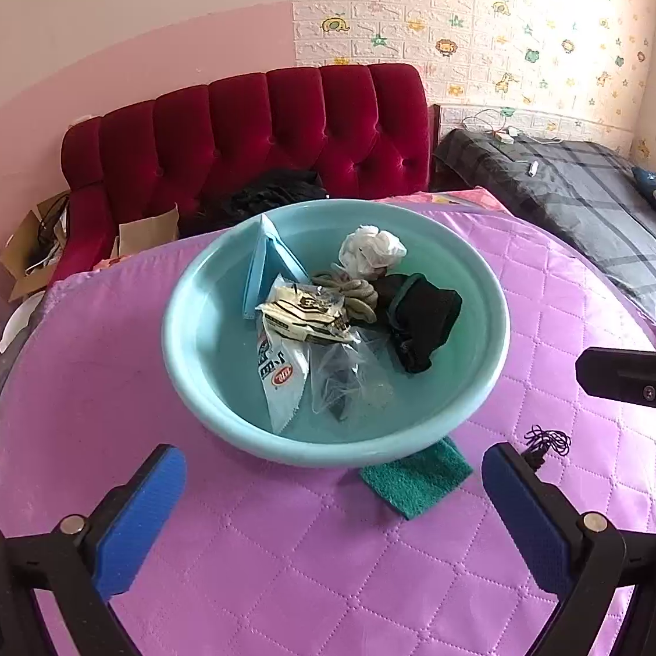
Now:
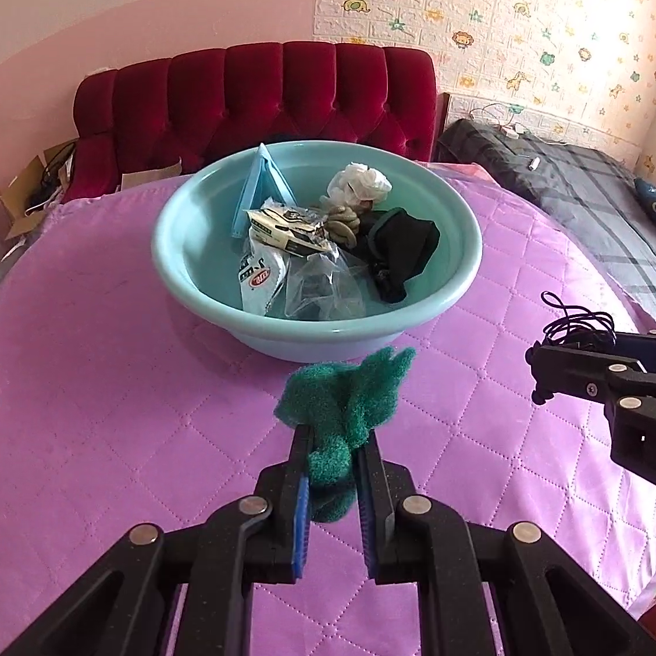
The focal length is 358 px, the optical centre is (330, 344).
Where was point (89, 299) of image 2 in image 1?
[105, 392]
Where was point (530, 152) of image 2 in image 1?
[527, 156]
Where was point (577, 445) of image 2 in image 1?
[606, 497]
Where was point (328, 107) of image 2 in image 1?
[320, 136]
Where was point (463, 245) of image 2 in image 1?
[489, 317]
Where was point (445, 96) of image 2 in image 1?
[436, 108]
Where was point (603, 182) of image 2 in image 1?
[602, 177]
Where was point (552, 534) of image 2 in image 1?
hidden
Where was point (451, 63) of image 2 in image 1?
[438, 73]
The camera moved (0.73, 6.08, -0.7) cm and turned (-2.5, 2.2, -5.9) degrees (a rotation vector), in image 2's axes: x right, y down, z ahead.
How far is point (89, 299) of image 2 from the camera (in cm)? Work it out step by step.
Same point in image 1: (105, 392)
Lens distortion: too large to triangulate
Estimated depth ≈ 32.1 cm
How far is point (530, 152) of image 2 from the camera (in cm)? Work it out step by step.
Same point in image 1: (527, 156)
Lens distortion: too large to triangulate
Estimated depth ≈ 109.0 cm
